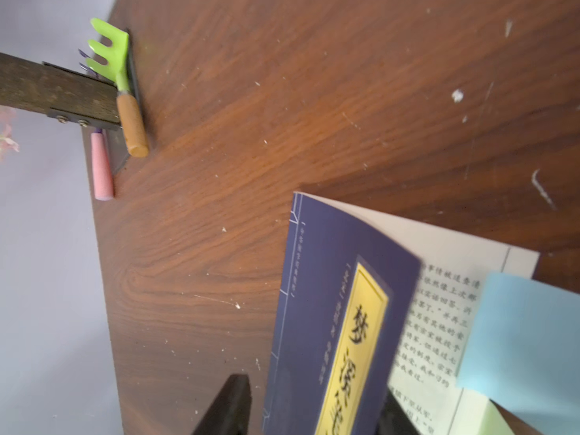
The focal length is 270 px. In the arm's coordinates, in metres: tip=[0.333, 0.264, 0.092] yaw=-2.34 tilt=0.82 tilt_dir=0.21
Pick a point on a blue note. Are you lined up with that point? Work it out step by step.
Blue note: pixel (570, 345)
Where the gripper would land if lowered straight down: (381, 321)
Gap right in the image: about 0.074 m
Gap up in the image: about 0.010 m (measured parallel to the ground, though from here the point appears below the landing spot)
Image right, in the arm's axes = (cos(yaw), sin(yaw)) = (cos(-2.34), sin(-2.34)) = (-0.696, -0.718)
Image up, in the arm's axes = (-sin(yaw), cos(yaw)) = (0.718, -0.696)
Move = gap right * image right + gap up * image up = 0.074 * (-0.696, -0.718) + 0.010 * (0.718, -0.696) = (-0.044, -0.060) m
Goal = tip + move = (0.333, 0.264) + (-0.044, -0.060) = (0.289, 0.204) m
Distance to move = sqrt((-0.044)^2 + (-0.060)^2) = 0.074 m
Lined up (within 0.02 m)? 0.074 >= 0.02, so no
